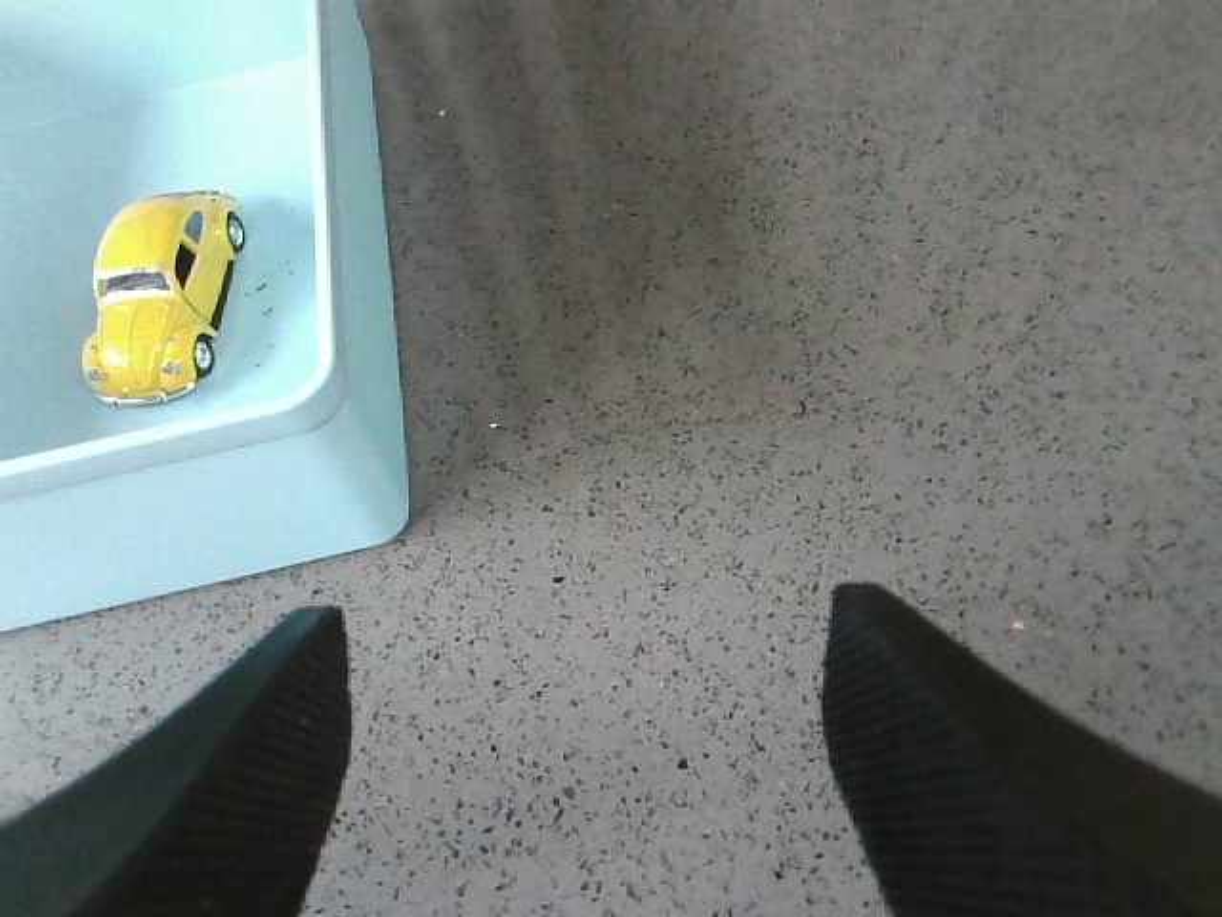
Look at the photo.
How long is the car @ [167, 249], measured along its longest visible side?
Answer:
0.095 m.
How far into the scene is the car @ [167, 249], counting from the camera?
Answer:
0.382 m.
